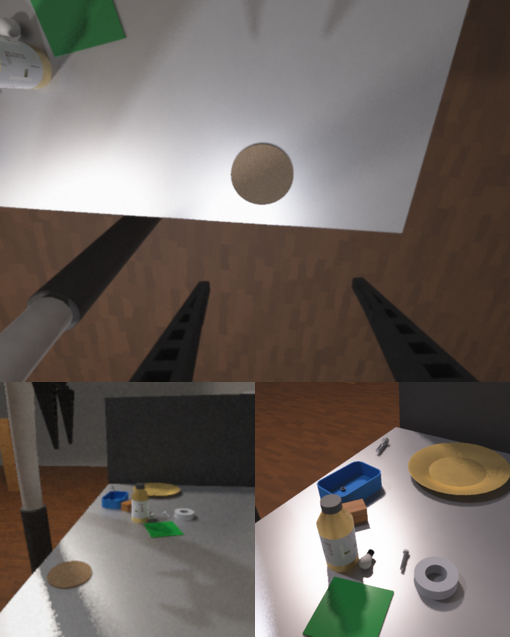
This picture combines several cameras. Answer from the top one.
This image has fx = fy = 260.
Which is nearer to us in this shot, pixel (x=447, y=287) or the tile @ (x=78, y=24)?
tile @ (x=78, y=24)

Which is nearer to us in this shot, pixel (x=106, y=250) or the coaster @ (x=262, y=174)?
coaster @ (x=262, y=174)

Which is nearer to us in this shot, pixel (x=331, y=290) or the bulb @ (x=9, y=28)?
bulb @ (x=9, y=28)

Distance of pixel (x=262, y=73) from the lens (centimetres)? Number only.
34.1

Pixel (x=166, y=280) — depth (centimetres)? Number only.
118.2

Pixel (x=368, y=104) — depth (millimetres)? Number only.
353

